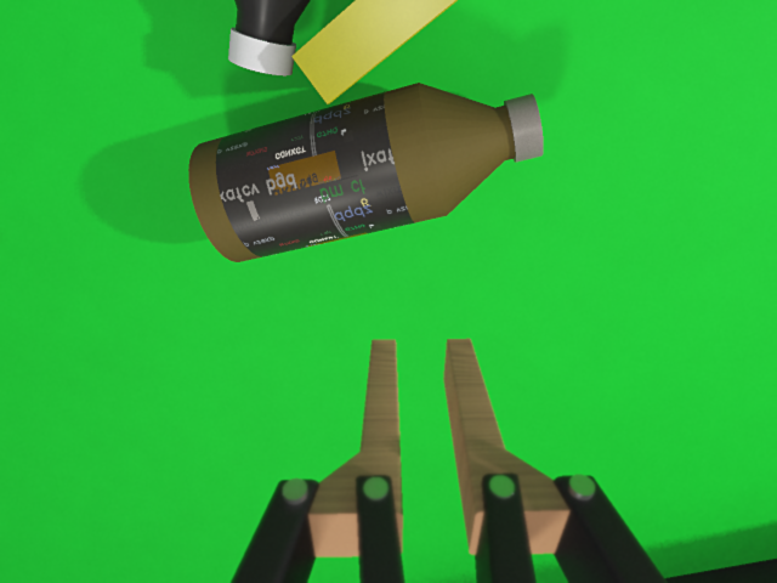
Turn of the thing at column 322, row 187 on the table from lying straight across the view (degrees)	15
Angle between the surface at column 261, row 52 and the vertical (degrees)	76
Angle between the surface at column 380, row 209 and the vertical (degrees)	67
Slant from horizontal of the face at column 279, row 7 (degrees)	41
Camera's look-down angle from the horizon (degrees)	59
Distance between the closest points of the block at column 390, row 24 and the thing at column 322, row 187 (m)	0.005
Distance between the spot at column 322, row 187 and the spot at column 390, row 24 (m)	0.074
